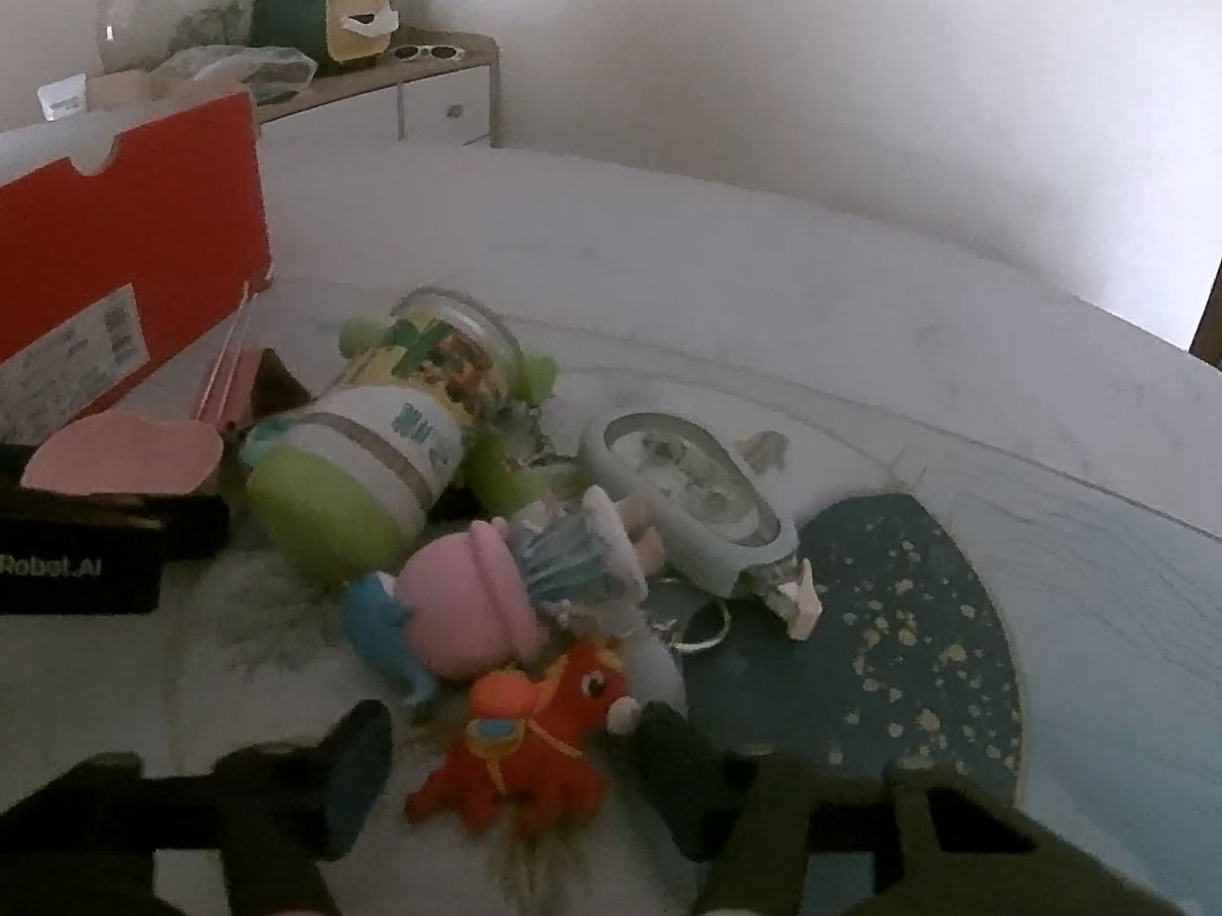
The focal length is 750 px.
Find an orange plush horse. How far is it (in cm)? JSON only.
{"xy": [519, 752], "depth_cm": 15.2}
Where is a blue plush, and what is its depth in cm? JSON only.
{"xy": [370, 613], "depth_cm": 16.8}
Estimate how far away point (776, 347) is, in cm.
31.2
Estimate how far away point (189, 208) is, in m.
0.29
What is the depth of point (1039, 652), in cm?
18.5
